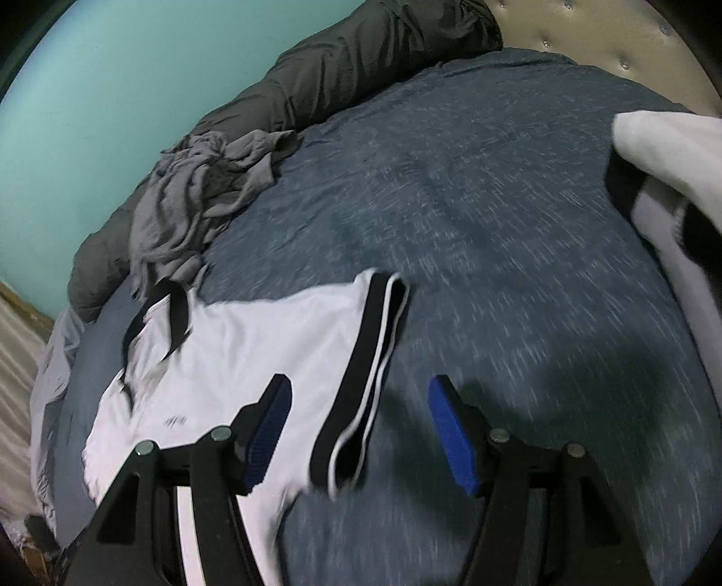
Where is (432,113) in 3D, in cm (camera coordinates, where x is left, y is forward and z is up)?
(-9.0, 28.1, 25.0)

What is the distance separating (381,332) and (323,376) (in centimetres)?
5.0

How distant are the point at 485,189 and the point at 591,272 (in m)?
0.10

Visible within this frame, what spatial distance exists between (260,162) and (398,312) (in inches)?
17.66

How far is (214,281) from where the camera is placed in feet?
1.04

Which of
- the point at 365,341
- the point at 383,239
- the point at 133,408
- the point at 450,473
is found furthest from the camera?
the point at 133,408

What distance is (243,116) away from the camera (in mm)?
501

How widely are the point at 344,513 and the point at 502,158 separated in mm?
263

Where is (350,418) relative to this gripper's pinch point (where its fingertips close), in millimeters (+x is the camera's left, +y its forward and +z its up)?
(7, 0, -16)

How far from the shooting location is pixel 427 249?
17.5 centimetres

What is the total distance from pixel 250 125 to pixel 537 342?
683mm

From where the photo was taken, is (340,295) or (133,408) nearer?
(340,295)

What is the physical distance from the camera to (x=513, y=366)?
0.11 meters

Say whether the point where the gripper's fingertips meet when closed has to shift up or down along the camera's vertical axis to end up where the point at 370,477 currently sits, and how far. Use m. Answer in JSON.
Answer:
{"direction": "down", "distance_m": 0.042}

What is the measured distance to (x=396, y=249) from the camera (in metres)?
0.19

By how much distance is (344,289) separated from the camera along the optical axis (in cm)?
19.0

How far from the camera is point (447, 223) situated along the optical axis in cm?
17.8

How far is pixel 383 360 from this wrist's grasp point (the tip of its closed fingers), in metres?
0.02

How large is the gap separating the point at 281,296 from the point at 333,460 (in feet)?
0.49

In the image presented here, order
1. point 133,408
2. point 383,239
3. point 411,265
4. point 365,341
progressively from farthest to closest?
point 133,408
point 383,239
point 411,265
point 365,341

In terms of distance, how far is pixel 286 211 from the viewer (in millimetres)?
319

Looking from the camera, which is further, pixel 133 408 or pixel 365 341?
pixel 133 408

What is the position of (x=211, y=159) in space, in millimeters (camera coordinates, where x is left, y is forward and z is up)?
(281, 407, 283)

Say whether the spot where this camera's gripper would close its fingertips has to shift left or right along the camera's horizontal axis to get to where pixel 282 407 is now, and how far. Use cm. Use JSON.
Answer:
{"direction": "left", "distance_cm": 3.2}

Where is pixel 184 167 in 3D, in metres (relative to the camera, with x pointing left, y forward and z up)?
(0.321, 0.380, 0.259)

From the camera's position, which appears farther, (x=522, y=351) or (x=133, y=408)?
(x=133, y=408)

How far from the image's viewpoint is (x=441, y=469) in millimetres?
102
